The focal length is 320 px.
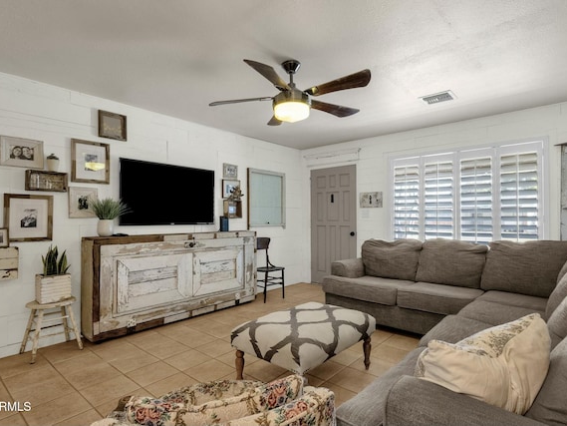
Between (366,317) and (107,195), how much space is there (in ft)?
9.82

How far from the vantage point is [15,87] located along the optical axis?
2875mm

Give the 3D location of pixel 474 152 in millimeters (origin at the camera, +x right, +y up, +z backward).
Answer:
(2548, 809, -4249)

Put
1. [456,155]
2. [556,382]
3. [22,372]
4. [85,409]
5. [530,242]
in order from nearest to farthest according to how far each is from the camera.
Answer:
[556,382], [85,409], [22,372], [530,242], [456,155]

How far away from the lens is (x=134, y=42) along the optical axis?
235 cm

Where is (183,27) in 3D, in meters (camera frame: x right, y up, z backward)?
(-0.69, 1.29, -2.18)

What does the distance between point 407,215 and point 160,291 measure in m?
3.58

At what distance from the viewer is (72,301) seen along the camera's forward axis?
9.52 feet

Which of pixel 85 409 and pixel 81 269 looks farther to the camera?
pixel 81 269

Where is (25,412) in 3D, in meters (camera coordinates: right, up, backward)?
(-1.66, -1.28, -2.00)

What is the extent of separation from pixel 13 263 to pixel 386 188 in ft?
15.4

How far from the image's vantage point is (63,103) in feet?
10.4

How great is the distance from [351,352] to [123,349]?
2140 millimetres

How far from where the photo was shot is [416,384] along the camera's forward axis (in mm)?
1030

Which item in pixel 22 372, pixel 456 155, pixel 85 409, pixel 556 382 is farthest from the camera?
pixel 456 155

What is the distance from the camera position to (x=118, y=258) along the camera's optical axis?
10.4 ft

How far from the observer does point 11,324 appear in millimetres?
2835

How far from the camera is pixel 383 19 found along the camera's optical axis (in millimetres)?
2130

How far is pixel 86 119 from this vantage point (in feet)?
10.9

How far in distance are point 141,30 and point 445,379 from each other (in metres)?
2.65

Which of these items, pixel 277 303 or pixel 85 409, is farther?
pixel 277 303

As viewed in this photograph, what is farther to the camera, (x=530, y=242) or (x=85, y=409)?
(x=530, y=242)

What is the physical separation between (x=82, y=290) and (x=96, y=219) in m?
0.75
